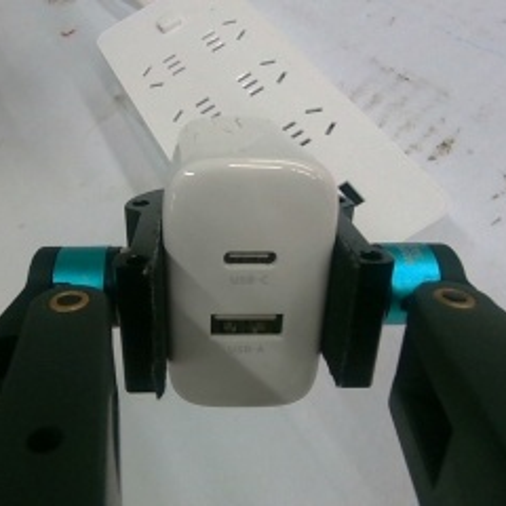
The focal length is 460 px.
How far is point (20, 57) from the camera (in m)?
0.348
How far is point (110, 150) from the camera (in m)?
0.280
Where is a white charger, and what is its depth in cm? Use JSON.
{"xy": [249, 285], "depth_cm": 9.1}
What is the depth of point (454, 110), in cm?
22.9
